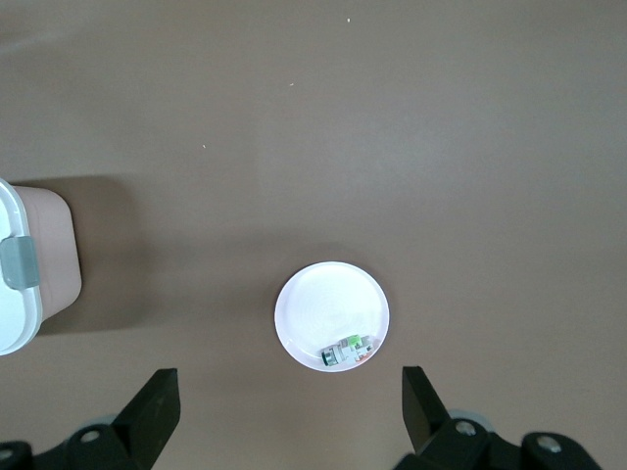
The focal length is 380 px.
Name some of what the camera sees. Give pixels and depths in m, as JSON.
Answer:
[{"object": "pale pink plate", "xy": [313, 305], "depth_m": 0.617}]

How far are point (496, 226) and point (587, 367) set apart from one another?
0.29 meters

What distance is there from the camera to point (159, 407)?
130 mm

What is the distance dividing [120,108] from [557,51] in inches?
26.72

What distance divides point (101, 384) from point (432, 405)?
69.9 cm

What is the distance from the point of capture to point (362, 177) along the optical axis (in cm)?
59.9

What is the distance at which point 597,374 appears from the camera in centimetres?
63.2

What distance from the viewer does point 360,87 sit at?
0.58m

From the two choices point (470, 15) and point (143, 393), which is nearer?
point (143, 393)

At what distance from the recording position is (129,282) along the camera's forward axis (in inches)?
24.61

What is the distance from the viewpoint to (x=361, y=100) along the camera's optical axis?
58.4 centimetres

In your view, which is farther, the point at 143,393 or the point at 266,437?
the point at 266,437

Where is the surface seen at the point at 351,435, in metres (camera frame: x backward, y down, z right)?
(-0.653, 0.344, 0.061)

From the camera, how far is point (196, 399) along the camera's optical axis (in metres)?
0.65

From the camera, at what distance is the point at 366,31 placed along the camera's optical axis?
0.57 metres

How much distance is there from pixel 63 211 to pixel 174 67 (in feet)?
0.93

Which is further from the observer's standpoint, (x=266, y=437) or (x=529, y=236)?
(x=266, y=437)

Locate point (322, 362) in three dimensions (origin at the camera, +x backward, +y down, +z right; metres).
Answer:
(-0.623, 0.208, 0.012)
